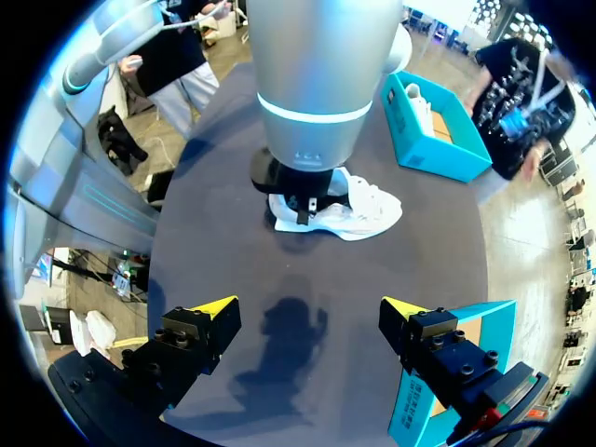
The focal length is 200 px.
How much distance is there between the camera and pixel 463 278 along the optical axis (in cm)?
41.9

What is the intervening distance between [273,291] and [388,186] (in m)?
0.380

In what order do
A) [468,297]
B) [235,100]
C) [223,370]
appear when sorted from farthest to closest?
[235,100] > [468,297] > [223,370]

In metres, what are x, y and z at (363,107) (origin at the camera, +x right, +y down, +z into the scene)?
(0.040, -0.093, 0.126)

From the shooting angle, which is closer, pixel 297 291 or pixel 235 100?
pixel 297 291

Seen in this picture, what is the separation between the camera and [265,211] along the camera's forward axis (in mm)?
435

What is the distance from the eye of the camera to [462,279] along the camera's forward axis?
1.371ft

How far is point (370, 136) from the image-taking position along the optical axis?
526 millimetres

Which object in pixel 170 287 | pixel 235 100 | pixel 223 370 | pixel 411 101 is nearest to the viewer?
pixel 223 370

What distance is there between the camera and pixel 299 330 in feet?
1.204

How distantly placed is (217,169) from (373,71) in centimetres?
46.9

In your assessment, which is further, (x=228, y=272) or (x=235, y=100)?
(x=235, y=100)

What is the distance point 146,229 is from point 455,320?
37.14 inches

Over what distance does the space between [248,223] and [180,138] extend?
5.391 feet

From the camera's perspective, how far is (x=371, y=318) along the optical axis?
382mm

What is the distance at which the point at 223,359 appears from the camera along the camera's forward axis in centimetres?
33.0

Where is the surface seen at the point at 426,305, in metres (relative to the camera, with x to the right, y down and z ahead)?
(0.284, 0.188, 0.394)

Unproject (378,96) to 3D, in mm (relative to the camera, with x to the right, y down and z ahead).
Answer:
(262, -516, 603)

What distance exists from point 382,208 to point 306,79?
0.329m

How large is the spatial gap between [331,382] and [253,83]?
0.972 m

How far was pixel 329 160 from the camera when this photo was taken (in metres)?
0.176

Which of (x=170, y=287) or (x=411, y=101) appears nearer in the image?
(x=170, y=287)

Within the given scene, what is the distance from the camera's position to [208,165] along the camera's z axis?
18.19 inches
